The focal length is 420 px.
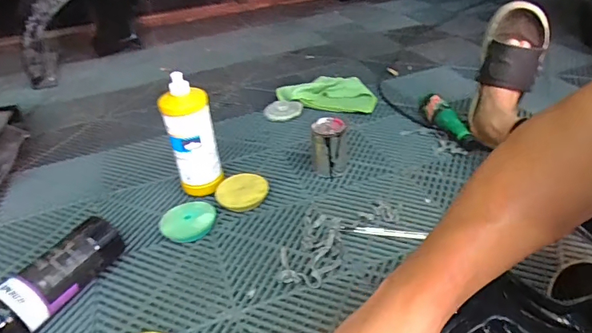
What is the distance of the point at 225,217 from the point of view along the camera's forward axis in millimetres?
781

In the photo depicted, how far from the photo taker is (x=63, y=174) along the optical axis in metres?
0.949

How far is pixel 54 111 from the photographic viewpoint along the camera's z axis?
1.207 metres

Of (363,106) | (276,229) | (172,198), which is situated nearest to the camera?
(276,229)

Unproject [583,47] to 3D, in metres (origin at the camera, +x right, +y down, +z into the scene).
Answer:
(0.786, -0.326, 1.143)

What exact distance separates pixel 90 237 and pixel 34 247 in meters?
0.185

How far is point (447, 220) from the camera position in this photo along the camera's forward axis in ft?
0.990

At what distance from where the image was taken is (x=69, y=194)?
0.872 metres

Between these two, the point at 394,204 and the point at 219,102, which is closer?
the point at 394,204

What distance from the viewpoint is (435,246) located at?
0.290 metres

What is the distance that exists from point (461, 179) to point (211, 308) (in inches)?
20.59

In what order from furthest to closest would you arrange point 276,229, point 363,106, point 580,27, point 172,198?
1. point 580,27
2. point 363,106
3. point 172,198
4. point 276,229

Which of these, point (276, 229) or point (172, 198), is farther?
point (172, 198)

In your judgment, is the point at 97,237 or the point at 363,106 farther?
the point at 363,106

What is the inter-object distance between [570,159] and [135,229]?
70.3 cm

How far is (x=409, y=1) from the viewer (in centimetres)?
177.5

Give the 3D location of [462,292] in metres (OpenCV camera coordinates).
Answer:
(0.108, 0.082, 0.272)

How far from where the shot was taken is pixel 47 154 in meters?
1.022

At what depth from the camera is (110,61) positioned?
5.164 feet

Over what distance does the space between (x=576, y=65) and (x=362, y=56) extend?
58.0 centimetres

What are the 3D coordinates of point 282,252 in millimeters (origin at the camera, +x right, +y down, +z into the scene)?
(-22, 143, 696)

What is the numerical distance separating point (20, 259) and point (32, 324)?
0.698 feet

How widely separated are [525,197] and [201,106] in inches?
22.64
